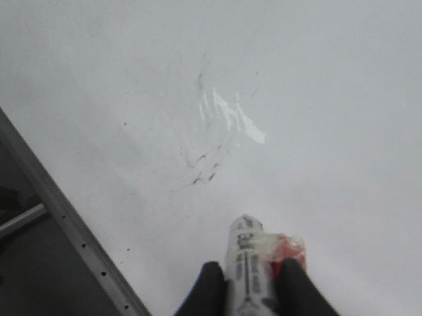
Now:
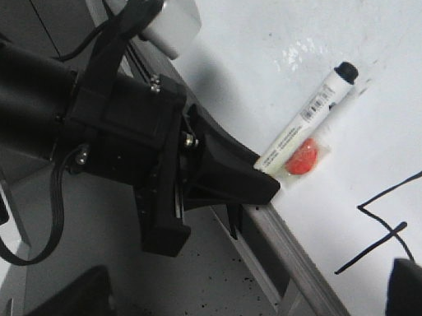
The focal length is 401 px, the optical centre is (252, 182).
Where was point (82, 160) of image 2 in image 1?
moved
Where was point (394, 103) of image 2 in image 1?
[239, 186]
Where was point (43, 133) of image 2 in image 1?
moved
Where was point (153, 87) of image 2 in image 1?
moved
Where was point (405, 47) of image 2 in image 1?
[241, 132]
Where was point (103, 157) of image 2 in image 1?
moved
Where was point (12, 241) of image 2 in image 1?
out of view
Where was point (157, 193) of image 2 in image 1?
moved
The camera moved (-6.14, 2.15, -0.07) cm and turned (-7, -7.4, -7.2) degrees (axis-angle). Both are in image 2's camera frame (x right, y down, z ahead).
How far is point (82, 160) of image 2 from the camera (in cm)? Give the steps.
Same point in image 1: it moved, so can't triangulate
Depth ≈ 22.0 cm
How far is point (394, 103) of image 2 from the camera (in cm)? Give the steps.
Same point in image 1: (239, 186)
Lens distortion: small
Corrected for the turn = (239, 186) rotated by (7, 7.4, 7.2) degrees = (294, 138)
Parallax in x = 294 - 394 = -100 px
Pixels from centre = 294 - 252 = 42 px
Depth = (focal length × move right - pixels from centre × move ahead) / parallax = (401 × (-6.14) - 42 × (-0.07)) / (-100) = (-2462.14 - (-2.94)) / (-100) = -2459.2 / (-100) = 24.6 cm
